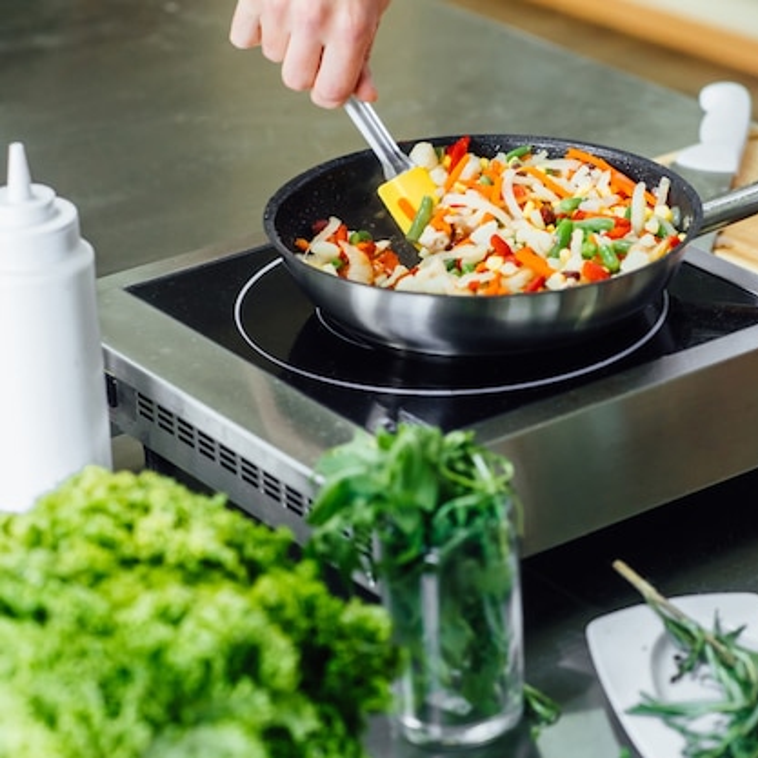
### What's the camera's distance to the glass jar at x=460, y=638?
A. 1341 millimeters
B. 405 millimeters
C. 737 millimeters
A

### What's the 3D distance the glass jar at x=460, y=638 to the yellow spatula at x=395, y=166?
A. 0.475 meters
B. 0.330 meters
A

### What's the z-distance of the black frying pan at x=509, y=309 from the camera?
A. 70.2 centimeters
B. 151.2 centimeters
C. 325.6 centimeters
B

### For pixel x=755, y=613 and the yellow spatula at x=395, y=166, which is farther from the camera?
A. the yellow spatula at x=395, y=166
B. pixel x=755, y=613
A

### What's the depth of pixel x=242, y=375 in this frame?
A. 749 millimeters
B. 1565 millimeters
B

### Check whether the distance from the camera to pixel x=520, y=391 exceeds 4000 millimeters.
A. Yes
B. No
B

